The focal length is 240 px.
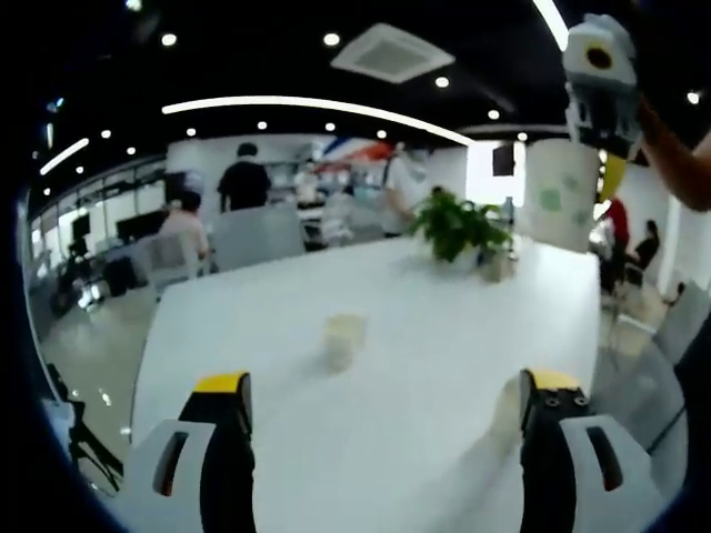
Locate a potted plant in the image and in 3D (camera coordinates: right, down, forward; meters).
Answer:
[456, 228], at (0.249, -0.147, 0.741)

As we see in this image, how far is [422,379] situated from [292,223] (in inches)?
38.92

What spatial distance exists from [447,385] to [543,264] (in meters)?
0.998

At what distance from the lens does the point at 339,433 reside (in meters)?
0.274

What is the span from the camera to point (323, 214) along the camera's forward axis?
2.720 m

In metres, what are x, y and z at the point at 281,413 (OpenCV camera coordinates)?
(-0.152, 0.217, 0.296)

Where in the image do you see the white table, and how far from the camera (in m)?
[421,300], 0.674 m

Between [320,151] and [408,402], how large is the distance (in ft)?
18.405

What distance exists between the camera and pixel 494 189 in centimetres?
519.0

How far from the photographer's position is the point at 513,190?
4781 millimetres

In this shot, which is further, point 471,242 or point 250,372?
point 471,242

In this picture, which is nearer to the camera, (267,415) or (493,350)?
(267,415)

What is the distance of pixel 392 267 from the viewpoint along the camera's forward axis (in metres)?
0.962

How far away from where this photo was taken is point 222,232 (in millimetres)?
888

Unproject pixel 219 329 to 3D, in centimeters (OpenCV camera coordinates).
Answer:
(-41.0, 14.3, 49.1)

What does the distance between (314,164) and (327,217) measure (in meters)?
2.883

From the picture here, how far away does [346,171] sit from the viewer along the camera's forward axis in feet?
17.358

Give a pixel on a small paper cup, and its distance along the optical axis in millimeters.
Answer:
(344, 339), 374 millimeters

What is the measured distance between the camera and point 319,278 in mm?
832

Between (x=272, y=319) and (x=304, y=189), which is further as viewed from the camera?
(x=304, y=189)
